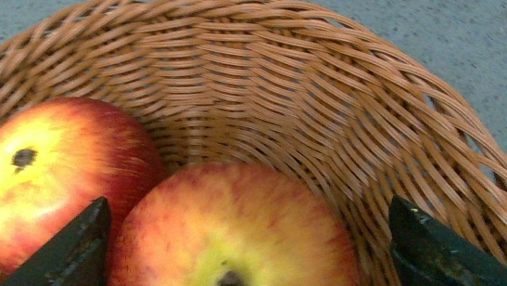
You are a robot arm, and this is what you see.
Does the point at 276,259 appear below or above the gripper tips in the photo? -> below
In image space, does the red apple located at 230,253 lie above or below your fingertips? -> below
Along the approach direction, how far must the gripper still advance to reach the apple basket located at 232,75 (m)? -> ~0.093 m
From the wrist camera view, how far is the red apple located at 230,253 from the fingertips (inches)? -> ~0.7 in
